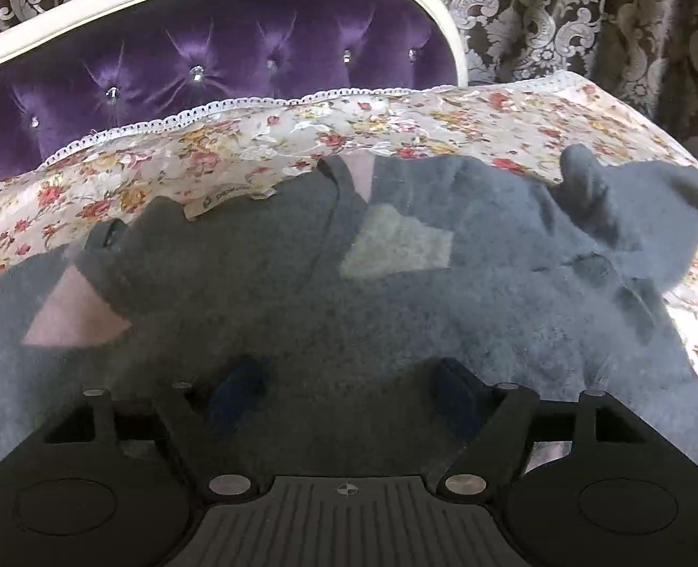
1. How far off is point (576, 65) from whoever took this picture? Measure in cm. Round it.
56 cm
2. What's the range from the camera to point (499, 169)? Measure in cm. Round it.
28 cm
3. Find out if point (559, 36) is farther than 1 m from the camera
no
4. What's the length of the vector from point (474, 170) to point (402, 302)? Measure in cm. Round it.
14 cm
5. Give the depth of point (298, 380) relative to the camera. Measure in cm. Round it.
14 cm
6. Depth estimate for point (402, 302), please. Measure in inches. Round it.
7 in
